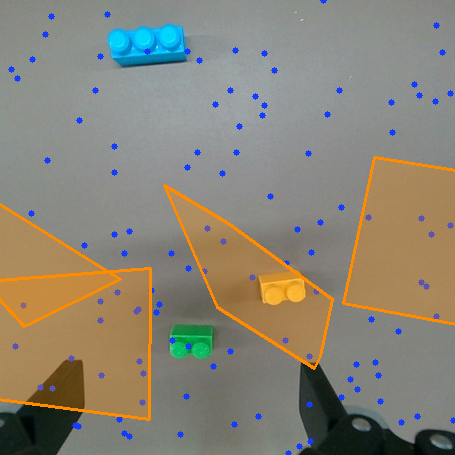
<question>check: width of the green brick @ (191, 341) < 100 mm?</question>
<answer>Yes.</answer>
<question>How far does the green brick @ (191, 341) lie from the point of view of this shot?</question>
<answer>544 mm.</answer>
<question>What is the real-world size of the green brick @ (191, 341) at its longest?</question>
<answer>65 mm.</answer>
